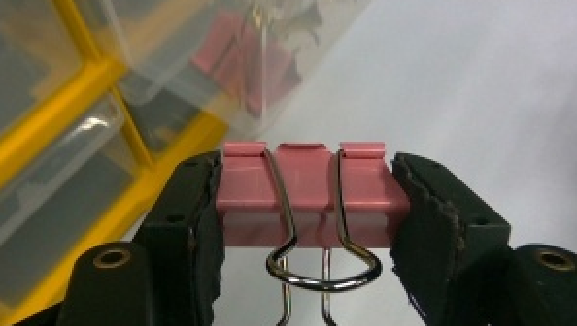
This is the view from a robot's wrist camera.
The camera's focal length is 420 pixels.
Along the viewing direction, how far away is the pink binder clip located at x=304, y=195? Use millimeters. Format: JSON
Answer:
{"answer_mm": 88}
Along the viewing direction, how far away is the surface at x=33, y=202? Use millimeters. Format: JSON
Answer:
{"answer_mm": 178}
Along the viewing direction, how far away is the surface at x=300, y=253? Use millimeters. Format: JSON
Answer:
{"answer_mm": 270}
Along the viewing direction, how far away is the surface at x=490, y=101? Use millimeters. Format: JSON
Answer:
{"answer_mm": 339}
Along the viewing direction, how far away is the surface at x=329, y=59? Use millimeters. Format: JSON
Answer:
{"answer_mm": 356}
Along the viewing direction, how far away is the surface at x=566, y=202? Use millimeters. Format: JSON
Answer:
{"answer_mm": 296}
